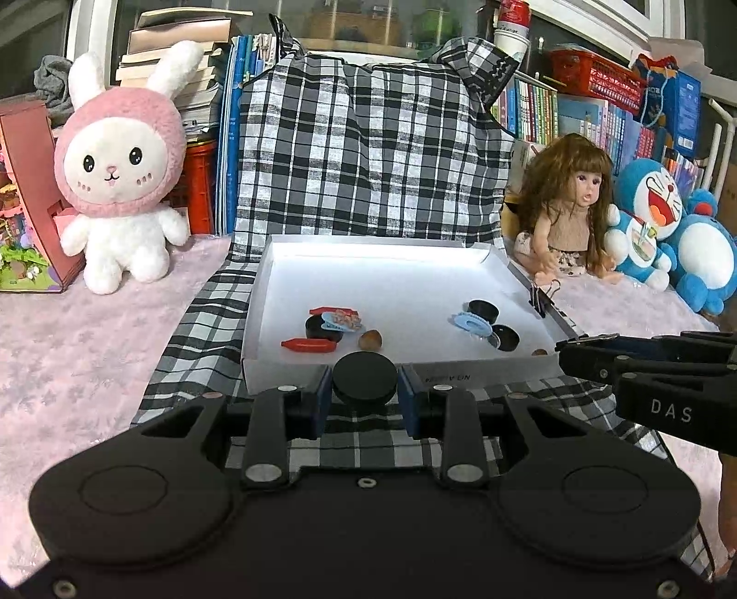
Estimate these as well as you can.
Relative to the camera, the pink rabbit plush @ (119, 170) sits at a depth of 0.276 m.
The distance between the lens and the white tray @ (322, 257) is 0.433 m.
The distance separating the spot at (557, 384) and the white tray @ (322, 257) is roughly 0.310 m.
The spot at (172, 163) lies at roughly 0.320 m from the camera.
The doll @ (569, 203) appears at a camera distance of 0.456 m.
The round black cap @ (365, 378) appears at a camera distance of 0.166 m.
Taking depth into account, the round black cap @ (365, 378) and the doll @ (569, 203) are 0.465 m apart.
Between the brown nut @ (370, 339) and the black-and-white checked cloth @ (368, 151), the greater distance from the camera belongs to the black-and-white checked cloth.
